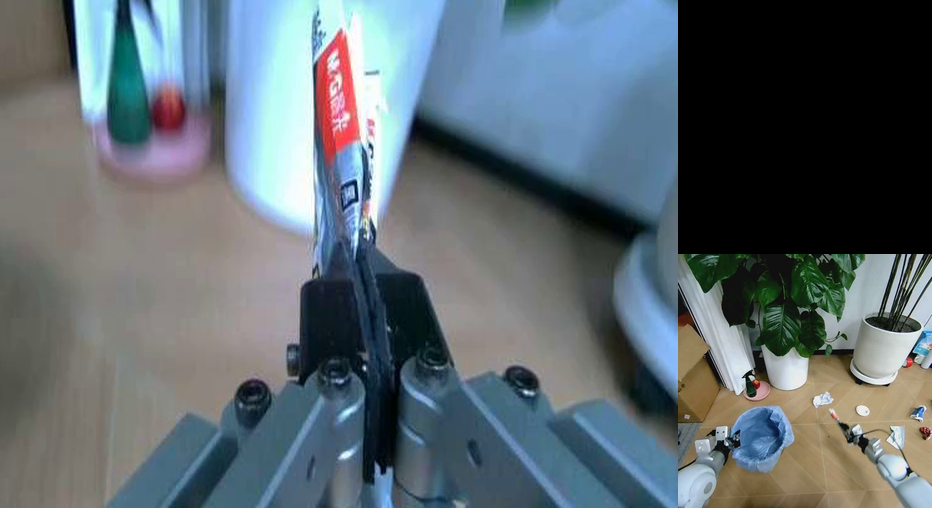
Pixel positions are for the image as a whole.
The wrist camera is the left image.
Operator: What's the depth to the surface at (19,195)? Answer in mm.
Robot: 586 millimeters
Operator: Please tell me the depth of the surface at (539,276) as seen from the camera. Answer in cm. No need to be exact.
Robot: 79 centimeters
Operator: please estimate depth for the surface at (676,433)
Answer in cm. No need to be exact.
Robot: 60 centimeters
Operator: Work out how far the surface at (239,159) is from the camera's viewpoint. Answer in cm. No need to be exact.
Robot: 71 centimeters
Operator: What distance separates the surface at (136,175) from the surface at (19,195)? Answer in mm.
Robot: 173 millimeters
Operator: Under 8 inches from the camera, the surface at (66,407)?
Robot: No
